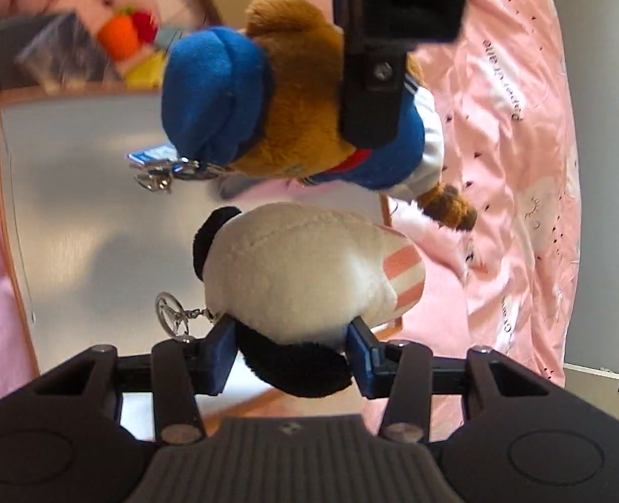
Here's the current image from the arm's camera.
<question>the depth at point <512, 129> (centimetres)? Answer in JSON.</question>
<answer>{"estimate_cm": 62.5}</answer>
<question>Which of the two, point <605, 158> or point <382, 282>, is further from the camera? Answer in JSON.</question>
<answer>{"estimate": "point <605, 158>"}</answer>
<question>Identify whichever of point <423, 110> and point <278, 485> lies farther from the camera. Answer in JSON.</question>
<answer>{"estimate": "point <423, 110>"}</answer>
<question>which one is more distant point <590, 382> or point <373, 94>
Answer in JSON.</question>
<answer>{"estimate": "point <590, 382>"}</answer>
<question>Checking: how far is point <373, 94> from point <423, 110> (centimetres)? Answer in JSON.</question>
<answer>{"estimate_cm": 6.8}</answer>
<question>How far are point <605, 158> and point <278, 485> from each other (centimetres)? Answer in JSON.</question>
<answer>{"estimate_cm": 208.5}</answer>
